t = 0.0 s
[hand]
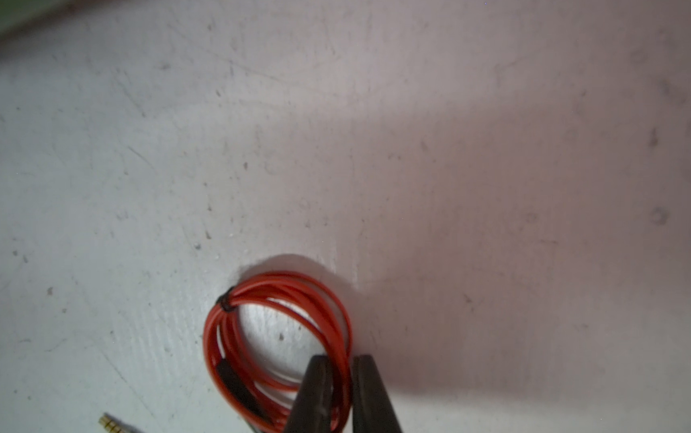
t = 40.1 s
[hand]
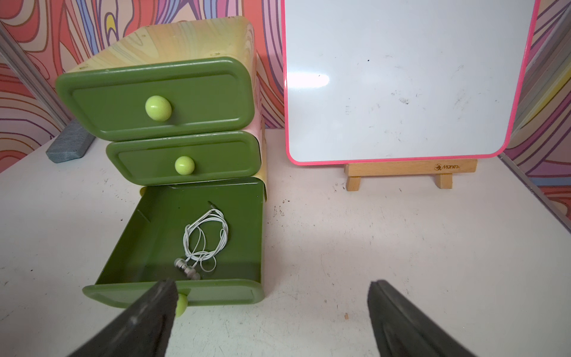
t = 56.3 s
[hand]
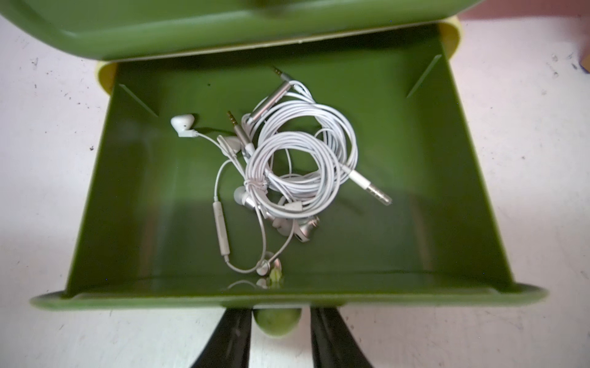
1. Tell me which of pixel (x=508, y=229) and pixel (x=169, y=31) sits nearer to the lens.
pixel (x=169, y=31)
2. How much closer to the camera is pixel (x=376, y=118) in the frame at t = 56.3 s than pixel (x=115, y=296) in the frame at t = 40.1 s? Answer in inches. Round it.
3 inches
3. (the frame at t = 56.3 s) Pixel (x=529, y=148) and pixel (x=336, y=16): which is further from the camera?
pixel (x=529, y=148)
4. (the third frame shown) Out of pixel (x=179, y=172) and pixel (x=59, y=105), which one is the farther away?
pixel (x=59, y=105)
